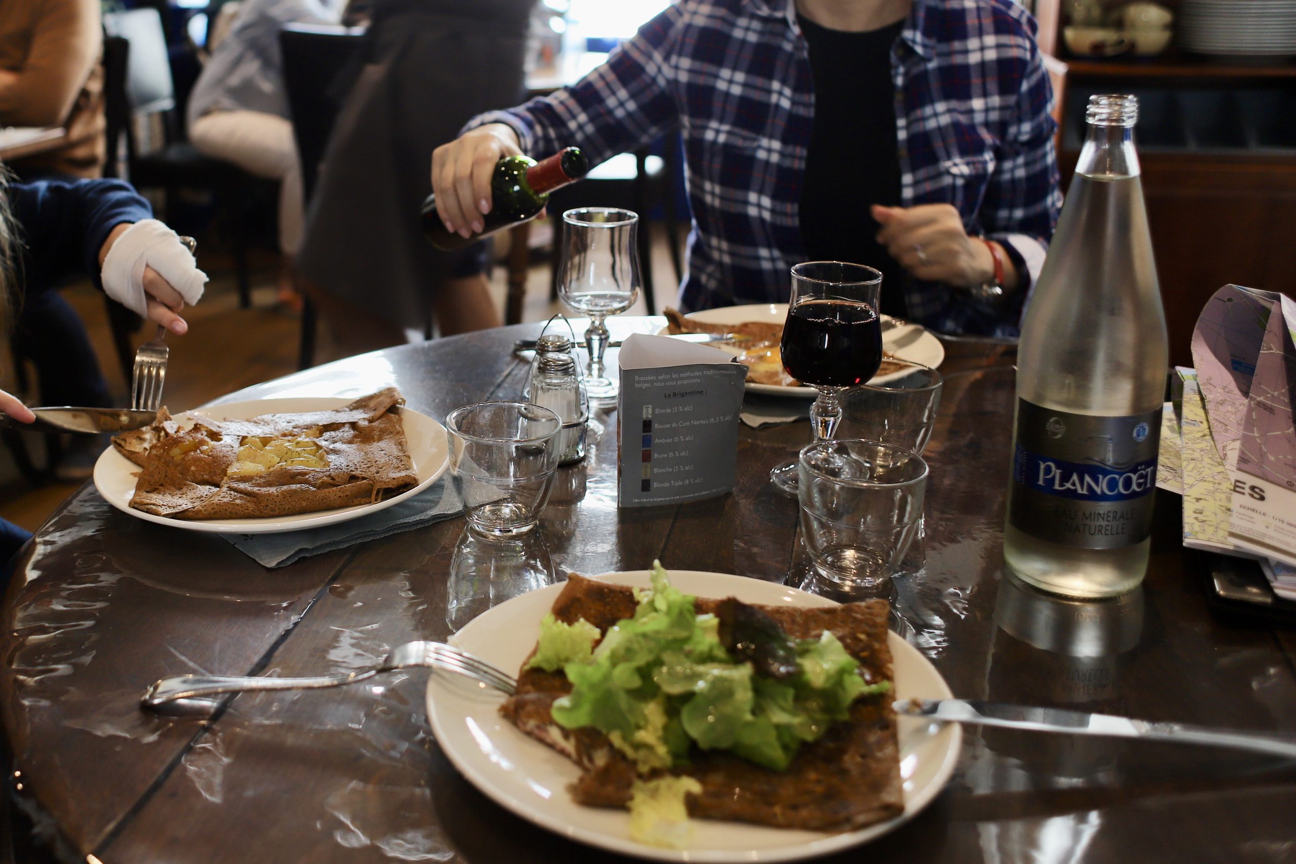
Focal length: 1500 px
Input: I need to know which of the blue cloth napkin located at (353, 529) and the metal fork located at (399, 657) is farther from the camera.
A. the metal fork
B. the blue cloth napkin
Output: B. the blue cloth napkin
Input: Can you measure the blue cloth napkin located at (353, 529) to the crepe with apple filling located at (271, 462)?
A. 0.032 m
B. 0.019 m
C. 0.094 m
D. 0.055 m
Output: C. 0.094 m
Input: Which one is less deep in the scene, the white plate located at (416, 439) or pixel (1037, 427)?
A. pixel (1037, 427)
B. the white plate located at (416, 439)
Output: A. pixel (1037, 427)
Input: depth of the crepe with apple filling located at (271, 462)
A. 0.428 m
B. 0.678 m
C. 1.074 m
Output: C. 1.074 m
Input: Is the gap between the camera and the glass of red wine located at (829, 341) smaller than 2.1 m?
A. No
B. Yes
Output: B. Yes
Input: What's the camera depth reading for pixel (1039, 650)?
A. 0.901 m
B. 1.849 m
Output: A. 0.901 m
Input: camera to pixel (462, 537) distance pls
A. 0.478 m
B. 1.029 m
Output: B. 1.029 m
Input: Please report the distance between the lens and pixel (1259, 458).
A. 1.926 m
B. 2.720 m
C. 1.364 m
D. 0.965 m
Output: D. 0.965 m
